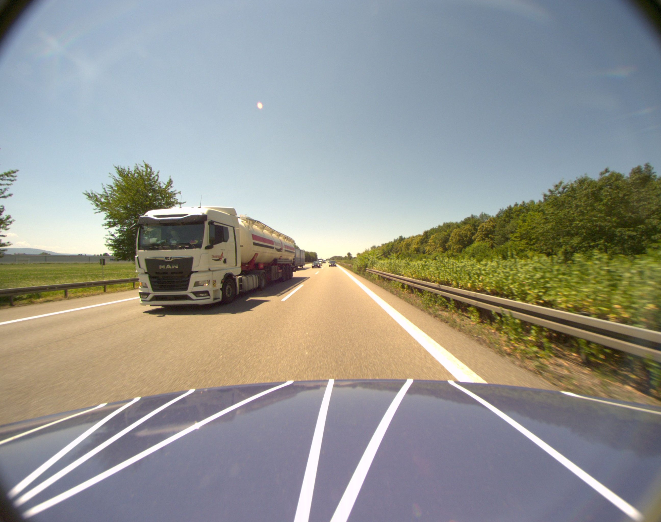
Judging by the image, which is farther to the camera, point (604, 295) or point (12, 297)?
point (12, 297)

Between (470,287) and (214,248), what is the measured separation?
751 centimetres

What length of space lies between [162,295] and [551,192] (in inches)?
1792

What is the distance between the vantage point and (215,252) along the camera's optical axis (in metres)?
7.93

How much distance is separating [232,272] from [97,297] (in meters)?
9.57

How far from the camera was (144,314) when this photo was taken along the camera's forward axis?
780cm

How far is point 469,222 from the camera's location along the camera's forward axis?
7008 cm

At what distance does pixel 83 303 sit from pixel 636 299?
1699 centimetres

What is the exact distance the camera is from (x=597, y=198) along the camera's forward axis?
2719cm

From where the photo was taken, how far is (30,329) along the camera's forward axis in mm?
6393

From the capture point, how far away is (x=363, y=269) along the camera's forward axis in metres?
22.1

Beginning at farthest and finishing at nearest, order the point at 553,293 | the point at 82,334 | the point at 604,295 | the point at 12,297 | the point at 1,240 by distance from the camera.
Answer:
the point at 1,240
the point at 12,297
the point at 82,334
the point at 553,293
the point at 604,295

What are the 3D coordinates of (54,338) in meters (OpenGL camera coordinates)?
(-6.58, -1.77, -5.51)

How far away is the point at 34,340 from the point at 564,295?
10.9 metres

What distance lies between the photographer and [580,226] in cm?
3123

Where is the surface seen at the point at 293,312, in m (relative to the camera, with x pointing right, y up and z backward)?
(-1.23, -1.59, -7.54)

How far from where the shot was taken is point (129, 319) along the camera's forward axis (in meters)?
7.24

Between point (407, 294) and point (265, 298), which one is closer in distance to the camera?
point (407, 294)

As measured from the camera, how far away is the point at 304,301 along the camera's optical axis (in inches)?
376

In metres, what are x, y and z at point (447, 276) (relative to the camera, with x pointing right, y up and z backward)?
(3.34, -0.36, -6.72)

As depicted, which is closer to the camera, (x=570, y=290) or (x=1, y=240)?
(x=570, y=290)

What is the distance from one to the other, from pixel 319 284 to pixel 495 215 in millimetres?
75921

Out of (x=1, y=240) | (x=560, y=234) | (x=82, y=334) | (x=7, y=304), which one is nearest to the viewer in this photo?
(x=82, y=334)
